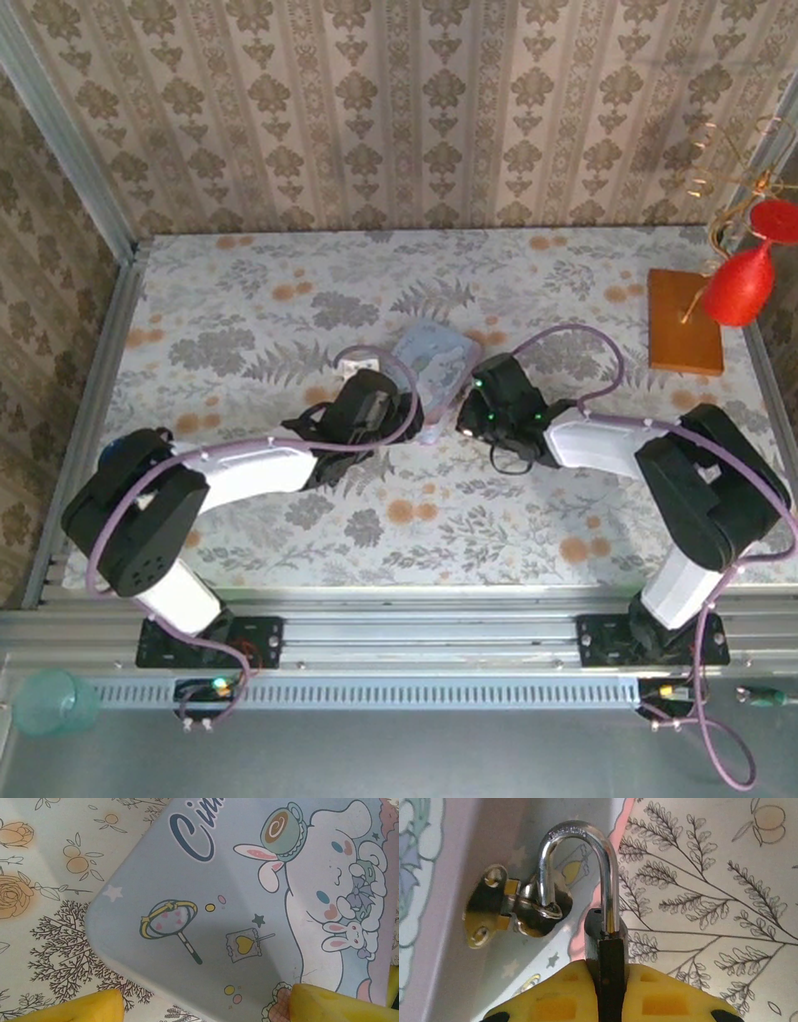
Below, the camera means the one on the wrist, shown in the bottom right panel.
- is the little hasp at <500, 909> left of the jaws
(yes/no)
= Yes.
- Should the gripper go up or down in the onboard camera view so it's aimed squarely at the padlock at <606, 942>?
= up
